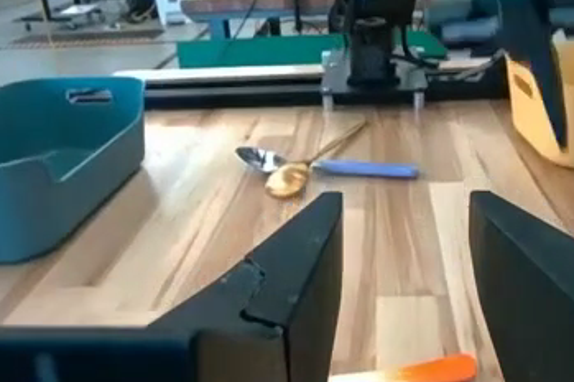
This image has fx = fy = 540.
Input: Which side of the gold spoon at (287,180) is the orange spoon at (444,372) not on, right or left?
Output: left
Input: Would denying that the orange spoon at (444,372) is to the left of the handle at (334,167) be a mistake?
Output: no
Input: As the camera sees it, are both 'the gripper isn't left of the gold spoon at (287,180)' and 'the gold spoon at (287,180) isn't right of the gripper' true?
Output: yes
